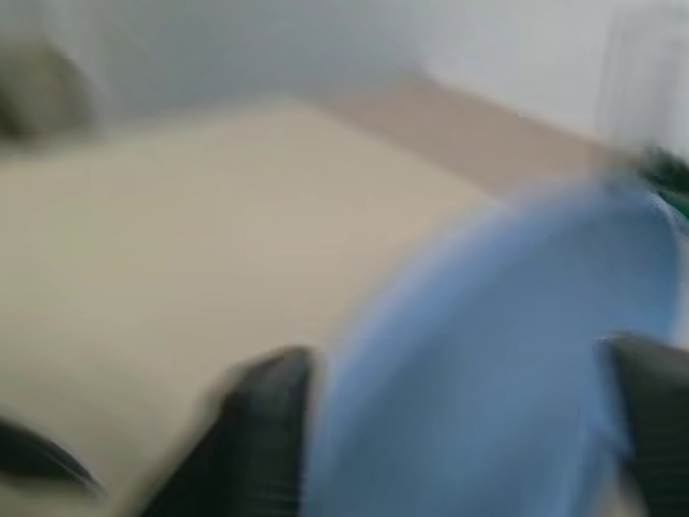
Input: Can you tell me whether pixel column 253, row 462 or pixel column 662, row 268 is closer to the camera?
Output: pixel column 253, row 462
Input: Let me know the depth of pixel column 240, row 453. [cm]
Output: 7.1
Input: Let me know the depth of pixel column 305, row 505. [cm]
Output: 8.8
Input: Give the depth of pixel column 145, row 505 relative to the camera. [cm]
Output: 7.0
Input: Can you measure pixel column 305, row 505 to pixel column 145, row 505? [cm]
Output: 2.4
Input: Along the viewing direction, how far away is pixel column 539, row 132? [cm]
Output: 77.3
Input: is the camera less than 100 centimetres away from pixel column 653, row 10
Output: yes
